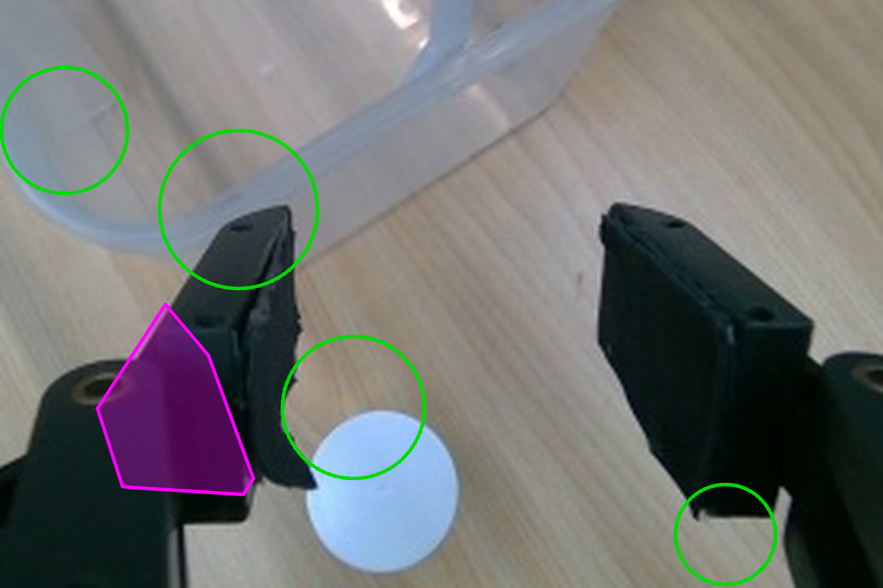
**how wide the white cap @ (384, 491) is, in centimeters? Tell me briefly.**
Probably around 3.9 centimeters.

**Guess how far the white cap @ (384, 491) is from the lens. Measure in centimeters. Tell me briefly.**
About 17.6 centimeters.

